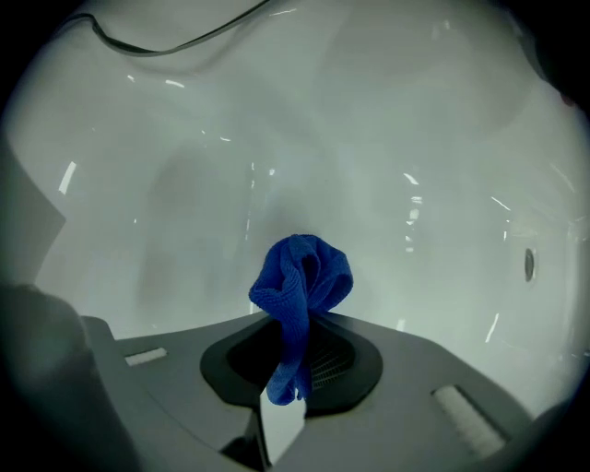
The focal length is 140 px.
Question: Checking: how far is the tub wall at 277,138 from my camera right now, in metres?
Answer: The depth is 0.148 metres.

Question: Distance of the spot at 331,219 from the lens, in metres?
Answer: Estimated at 0.151 metres.

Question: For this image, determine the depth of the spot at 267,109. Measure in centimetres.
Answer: Close to 13.7 centimetres.

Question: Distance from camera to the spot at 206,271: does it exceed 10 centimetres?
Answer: Yes.

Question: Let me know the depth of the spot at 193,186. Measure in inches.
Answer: Looks like 5.8 inches.

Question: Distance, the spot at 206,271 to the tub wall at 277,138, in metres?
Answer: Estimated: 0.184 metres.

